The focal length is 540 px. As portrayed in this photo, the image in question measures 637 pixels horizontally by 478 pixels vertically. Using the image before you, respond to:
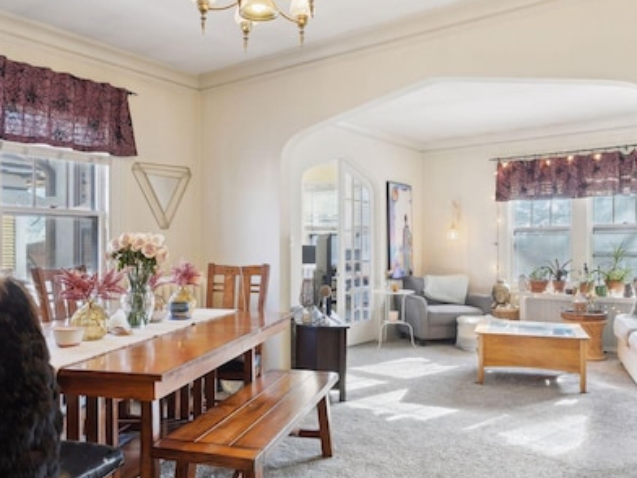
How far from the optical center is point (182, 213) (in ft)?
15.3

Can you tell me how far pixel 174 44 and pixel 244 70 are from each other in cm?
65

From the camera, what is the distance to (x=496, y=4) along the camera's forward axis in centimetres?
335

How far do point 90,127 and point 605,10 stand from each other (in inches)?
129

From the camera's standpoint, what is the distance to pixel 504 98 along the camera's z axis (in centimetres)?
552

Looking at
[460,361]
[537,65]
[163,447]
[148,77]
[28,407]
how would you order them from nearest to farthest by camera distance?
[28,407]
[163,447]
[537,65]
[148,77]
[460,361]

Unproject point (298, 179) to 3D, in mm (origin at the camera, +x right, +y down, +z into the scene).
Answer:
(-235, -645, 6008)

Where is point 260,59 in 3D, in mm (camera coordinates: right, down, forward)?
(-468, -1423, 4367)

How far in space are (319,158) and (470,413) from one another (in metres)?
3.26

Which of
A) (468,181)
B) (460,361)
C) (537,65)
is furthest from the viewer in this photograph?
(468,181)

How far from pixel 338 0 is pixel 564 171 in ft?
14.3

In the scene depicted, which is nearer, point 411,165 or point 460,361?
point 460,361

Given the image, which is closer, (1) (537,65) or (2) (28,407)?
(2) (28,407)

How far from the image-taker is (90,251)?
4.04 m

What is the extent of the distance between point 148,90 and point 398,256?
4.10m

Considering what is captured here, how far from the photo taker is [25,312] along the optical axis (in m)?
1.38

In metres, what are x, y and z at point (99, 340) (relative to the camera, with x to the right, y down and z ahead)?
(-0.98, 0.46, 2.35)

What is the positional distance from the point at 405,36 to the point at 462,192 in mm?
4113

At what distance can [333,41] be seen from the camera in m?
3.99

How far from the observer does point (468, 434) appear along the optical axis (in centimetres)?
348

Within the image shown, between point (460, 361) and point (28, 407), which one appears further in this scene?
point (460, 361)

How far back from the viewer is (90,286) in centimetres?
227

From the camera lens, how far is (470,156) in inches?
294
